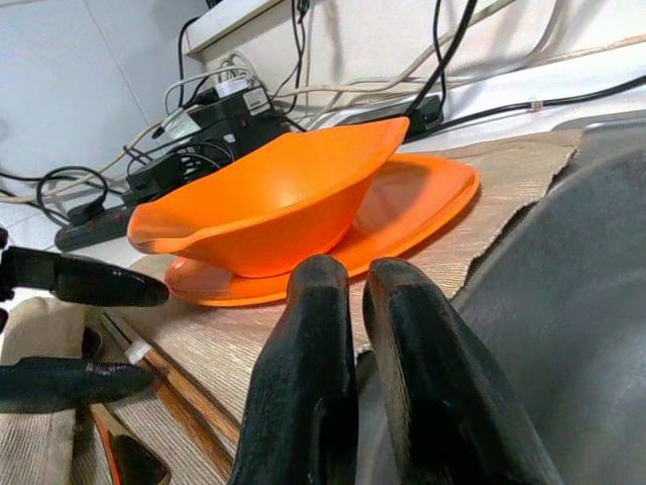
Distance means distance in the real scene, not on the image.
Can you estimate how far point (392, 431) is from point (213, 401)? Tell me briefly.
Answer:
Roughly 0.113 m in a straight line.
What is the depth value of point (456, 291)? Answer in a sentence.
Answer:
It's about 0.175 m away.
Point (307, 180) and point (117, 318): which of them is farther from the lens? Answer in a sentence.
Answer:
The more distant is point (307, 180).
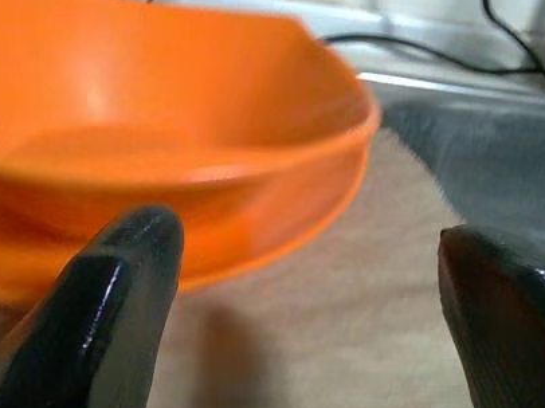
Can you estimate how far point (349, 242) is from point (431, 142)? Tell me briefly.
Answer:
Roughly 0.259 m in a straight line.
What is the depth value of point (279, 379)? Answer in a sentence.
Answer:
It's about 0.149 m away.
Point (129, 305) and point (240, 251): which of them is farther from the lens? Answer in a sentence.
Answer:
The more distant is point (240, 251).
